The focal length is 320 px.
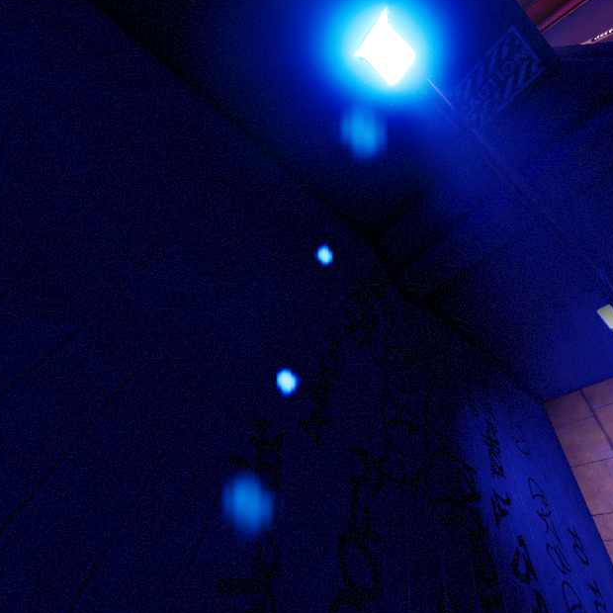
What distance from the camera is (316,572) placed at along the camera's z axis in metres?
1.80

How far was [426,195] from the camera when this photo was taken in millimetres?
4598

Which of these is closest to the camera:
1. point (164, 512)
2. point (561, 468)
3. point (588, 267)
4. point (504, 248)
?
point (164, 512)

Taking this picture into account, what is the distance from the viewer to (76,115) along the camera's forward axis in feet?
8.95

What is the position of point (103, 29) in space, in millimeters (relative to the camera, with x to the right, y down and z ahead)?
(-2428, -3316, 3835)

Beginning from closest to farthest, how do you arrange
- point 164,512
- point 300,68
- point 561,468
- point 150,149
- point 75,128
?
point 164,512 → point 75,128 → point 150,149 → point 300,68 → point 561,468

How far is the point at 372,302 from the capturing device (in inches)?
160

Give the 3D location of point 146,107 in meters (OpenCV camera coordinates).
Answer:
(-1.72, -2.15, 3.45)

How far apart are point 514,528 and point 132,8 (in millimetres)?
7483

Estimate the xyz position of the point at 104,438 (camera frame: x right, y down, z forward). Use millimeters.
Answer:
(-994, 650, 1557)

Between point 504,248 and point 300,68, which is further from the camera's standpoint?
point 504,248

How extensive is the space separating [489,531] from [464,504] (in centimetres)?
36

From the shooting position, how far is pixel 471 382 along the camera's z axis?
4.52 metres

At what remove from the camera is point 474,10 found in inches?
135

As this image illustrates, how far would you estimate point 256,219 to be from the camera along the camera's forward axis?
3508 mm

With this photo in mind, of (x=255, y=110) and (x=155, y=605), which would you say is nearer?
(x=155, y=605)

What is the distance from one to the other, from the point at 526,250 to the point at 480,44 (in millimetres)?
2552

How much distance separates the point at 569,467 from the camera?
4.98 meters

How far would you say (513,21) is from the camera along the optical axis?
3405 millimetres

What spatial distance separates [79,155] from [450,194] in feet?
13.9

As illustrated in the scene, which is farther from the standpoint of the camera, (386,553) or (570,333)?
(570,333)

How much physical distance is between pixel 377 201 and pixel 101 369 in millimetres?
4274

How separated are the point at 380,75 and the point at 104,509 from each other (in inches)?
119
